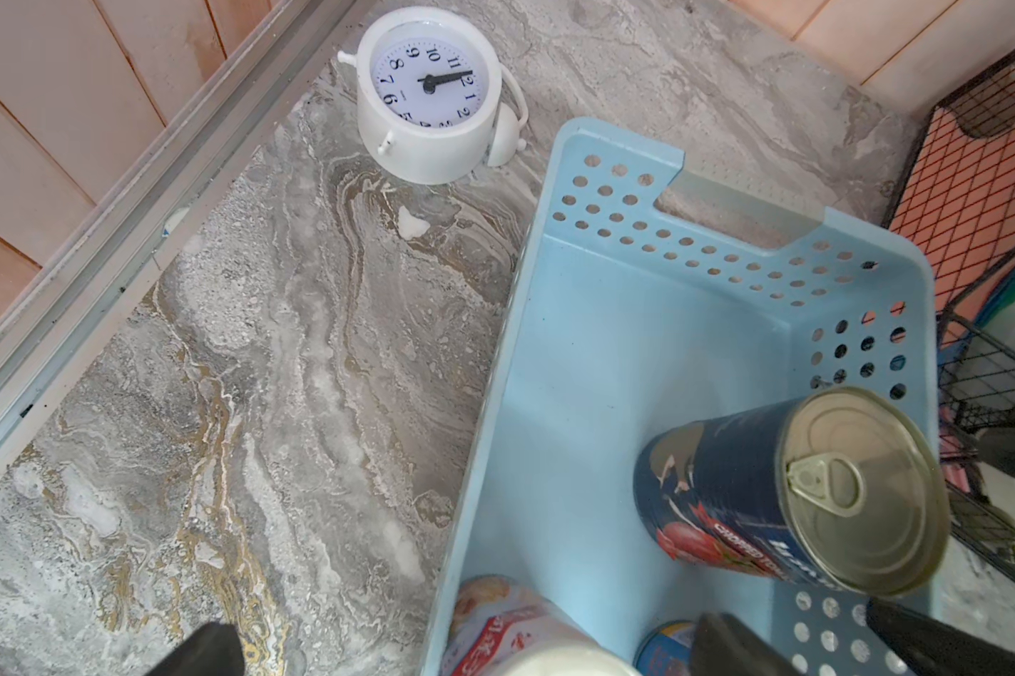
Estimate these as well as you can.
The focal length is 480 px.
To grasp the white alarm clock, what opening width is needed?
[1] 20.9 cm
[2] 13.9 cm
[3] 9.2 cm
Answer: 3
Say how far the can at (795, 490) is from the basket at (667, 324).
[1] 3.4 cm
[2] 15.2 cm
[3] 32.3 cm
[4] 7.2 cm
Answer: 2
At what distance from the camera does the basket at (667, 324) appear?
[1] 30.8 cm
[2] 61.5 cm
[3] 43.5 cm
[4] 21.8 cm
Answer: 1
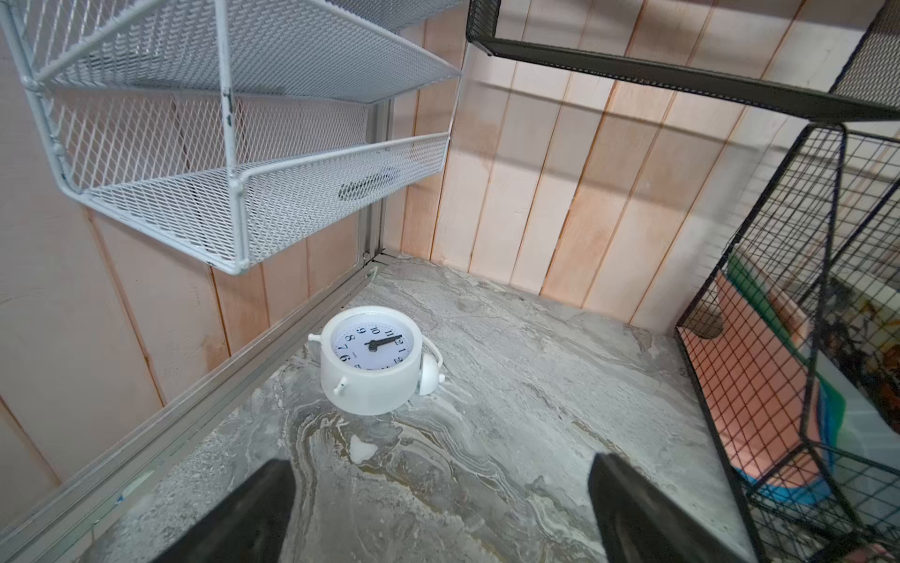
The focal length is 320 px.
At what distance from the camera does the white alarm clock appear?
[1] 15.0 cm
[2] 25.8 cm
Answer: 2
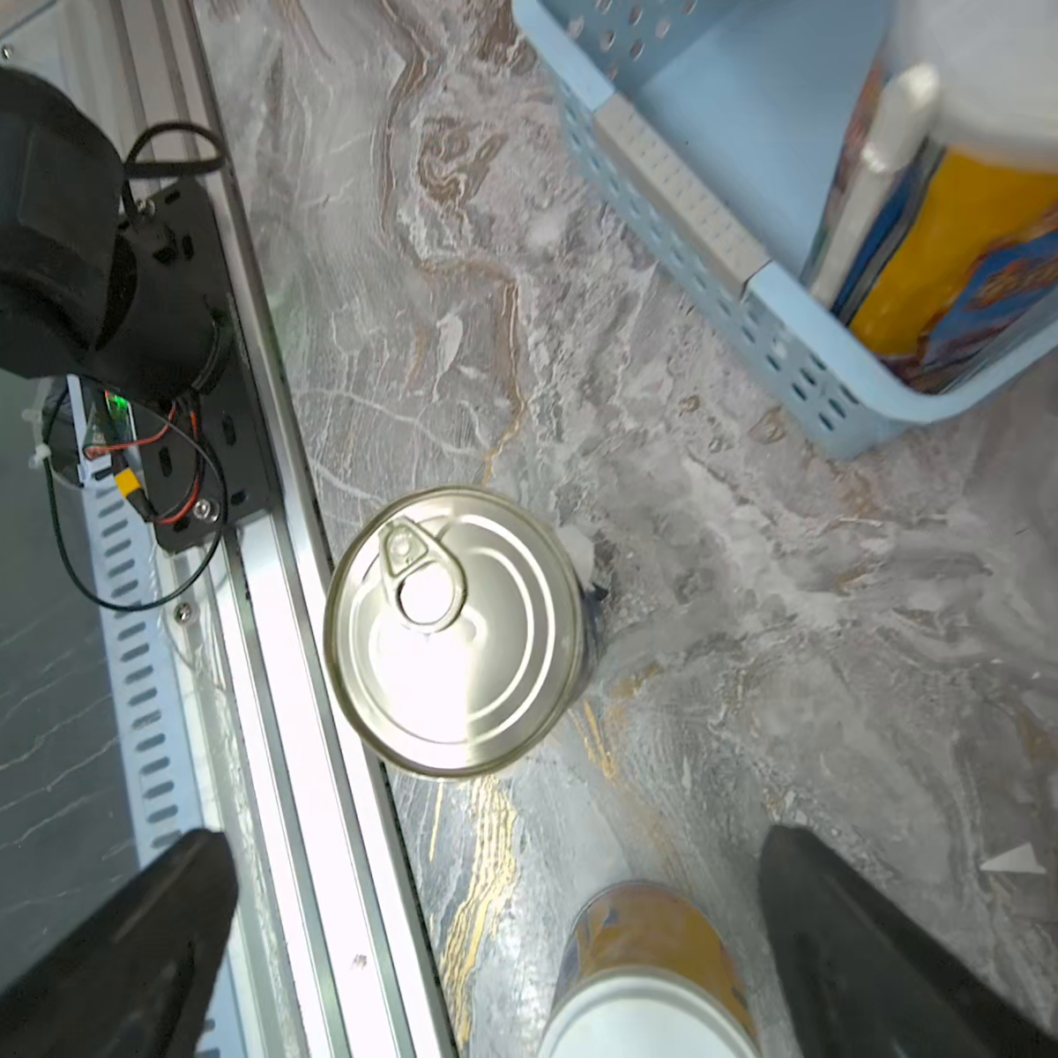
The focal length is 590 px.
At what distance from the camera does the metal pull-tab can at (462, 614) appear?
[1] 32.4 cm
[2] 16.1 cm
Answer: 2
